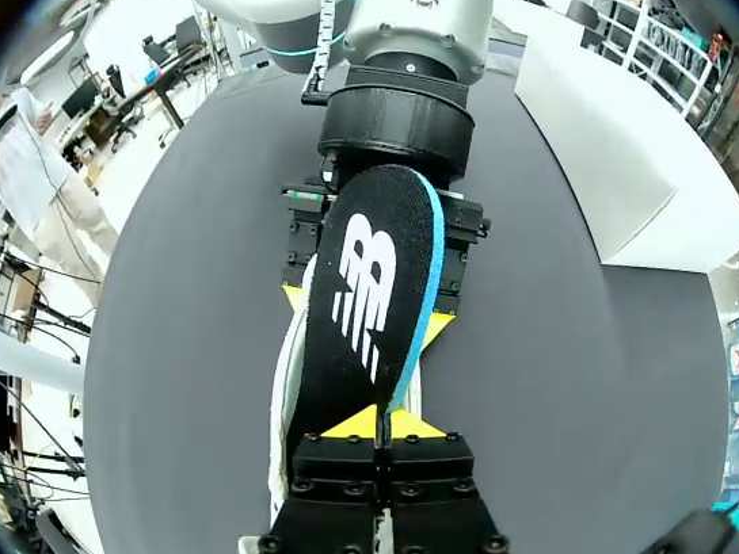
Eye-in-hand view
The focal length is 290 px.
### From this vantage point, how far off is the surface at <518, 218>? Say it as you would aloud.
Twenty-seven centimetres

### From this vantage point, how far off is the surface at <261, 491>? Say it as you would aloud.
Eighteen centimetres

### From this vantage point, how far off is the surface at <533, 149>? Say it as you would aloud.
Thirty-two centimetres

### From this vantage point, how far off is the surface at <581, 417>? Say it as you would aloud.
Eighteen centimetres

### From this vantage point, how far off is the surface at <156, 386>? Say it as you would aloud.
Twenty-two centimetres

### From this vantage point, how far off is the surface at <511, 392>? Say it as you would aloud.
Twenty centimetres

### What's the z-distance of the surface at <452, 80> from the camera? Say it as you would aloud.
Fourteen centimetres

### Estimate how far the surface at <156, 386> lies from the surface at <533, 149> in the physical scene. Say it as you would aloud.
Fifty-five centimetres

